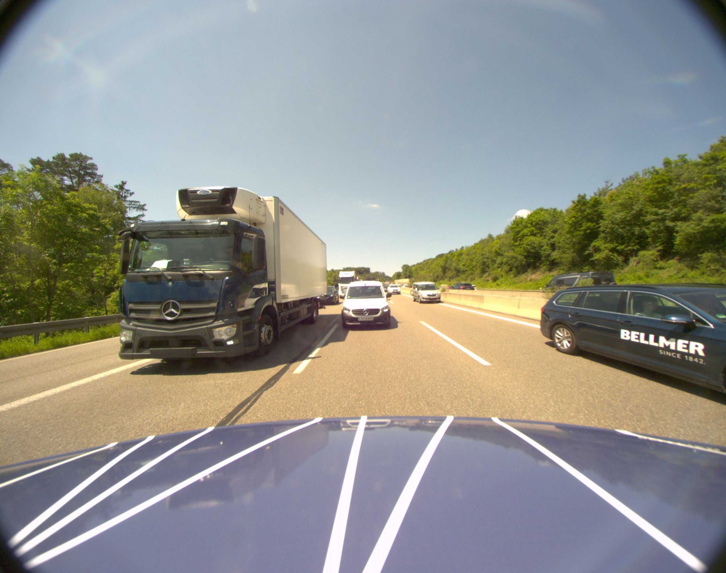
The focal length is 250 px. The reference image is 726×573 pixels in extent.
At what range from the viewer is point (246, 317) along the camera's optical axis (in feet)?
16.6

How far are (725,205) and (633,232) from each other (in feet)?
35.8

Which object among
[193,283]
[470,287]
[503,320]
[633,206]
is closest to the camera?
[193,283]

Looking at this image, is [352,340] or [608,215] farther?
[608,215]

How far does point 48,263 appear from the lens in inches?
607

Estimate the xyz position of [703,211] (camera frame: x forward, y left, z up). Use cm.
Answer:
(2715, -3609, 829)

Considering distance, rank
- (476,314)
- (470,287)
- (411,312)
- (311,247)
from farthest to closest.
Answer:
(470,287) → (411,312) → (476,314) → (311,247)

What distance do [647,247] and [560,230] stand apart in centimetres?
1461

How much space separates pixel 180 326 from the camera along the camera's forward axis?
4.50 meters

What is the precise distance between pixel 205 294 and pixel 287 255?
303 centimetres

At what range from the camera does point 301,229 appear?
8.99m

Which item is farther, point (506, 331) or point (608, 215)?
point (608, 215)

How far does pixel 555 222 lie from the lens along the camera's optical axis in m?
53.0

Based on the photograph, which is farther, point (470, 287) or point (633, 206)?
point (633, 206)

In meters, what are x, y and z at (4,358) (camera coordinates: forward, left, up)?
(6.47, 9.14, -1.75)

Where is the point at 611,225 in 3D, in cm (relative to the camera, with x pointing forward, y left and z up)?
(3702, -3592, 931)

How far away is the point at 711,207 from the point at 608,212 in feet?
43.2

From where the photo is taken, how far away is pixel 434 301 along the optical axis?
844 inches

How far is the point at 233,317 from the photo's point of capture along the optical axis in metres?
4.77

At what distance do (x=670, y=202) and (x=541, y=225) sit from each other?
2496cm

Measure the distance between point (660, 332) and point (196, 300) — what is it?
24.1ft

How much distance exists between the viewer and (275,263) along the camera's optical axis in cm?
652

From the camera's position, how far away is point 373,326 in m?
10.3
